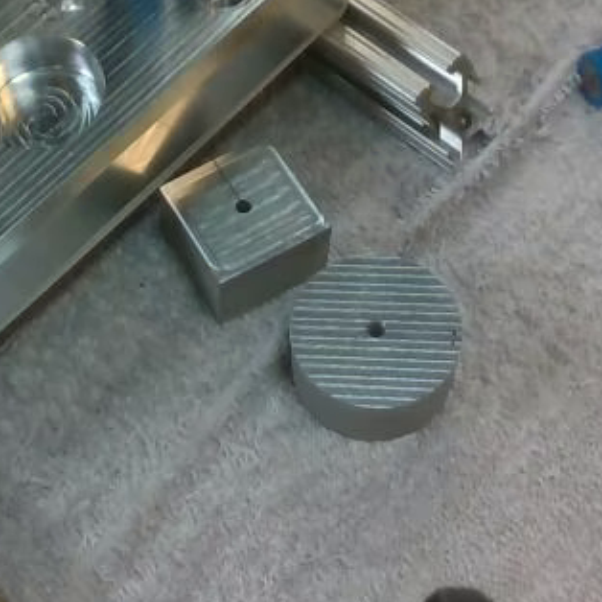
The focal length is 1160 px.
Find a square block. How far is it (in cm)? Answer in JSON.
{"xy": [244, 234], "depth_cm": 35.5}
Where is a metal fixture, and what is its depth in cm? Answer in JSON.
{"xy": [163, 37], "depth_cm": 35.4}
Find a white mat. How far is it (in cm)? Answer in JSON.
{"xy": [585, 480], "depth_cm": 34.1}
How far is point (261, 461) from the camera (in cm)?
35.5
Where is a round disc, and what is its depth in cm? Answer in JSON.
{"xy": [374, 344], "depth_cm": 33.6}
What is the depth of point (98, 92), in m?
0.350
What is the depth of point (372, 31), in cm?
39.1
